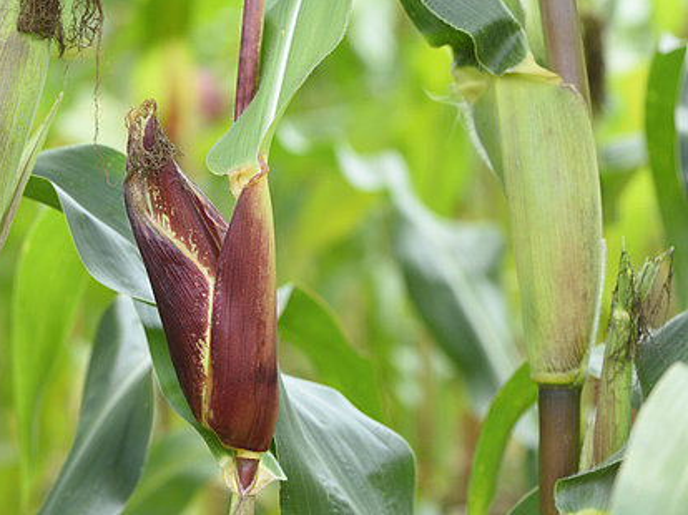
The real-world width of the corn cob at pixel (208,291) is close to 0.052 m.
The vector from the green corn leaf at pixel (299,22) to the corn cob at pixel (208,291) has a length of 0.139 m.
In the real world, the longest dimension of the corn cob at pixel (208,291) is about 0.171 m.
